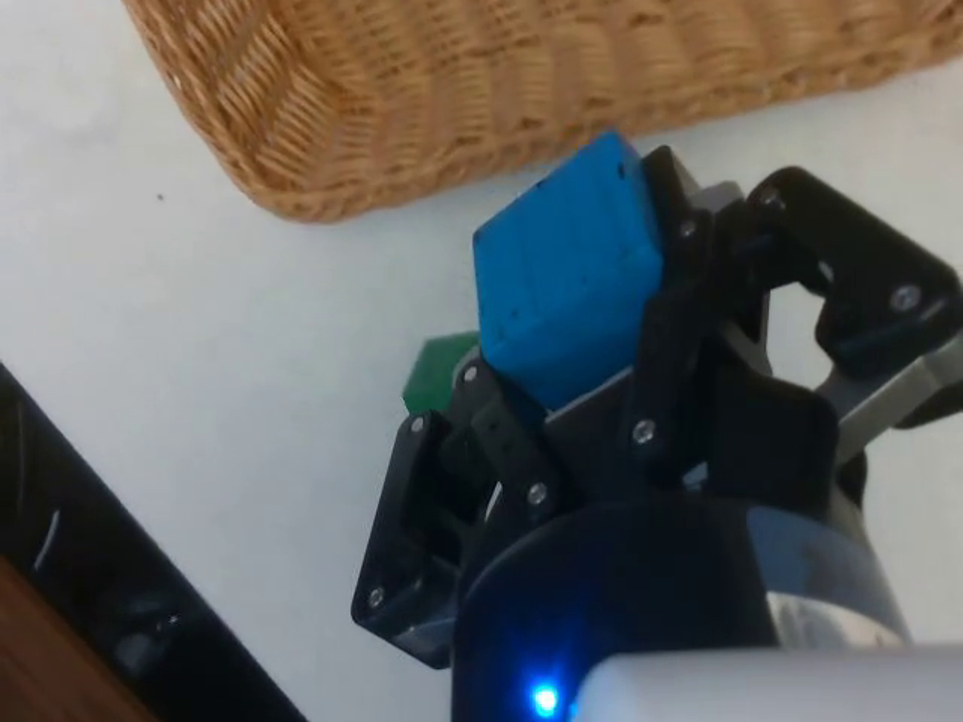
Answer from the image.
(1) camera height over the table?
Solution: Approximately 38.6 centimeters
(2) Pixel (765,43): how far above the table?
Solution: Approximately 4.1 centimeters
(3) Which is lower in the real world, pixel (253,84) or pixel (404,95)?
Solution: Pixel (404,95)
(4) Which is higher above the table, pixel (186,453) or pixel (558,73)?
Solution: Pixel (558,73)
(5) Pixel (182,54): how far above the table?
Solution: Approximately 6.3 centimeters
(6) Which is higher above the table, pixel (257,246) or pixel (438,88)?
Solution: Pixel (438,88)
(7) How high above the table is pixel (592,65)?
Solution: Approximately 3.5 centimeters
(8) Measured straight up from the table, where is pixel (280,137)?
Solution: Approximately 4.1 centimeters
